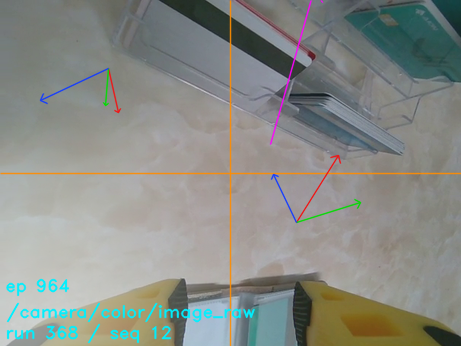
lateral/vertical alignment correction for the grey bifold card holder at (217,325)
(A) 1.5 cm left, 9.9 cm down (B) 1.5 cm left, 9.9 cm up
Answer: A
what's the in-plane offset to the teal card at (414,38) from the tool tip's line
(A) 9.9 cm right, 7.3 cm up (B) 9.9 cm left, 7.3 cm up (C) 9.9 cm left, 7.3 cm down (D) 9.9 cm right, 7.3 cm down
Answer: A
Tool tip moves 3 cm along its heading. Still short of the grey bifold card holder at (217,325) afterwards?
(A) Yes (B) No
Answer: A
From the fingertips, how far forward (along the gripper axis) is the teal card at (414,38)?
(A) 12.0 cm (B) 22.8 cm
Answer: A
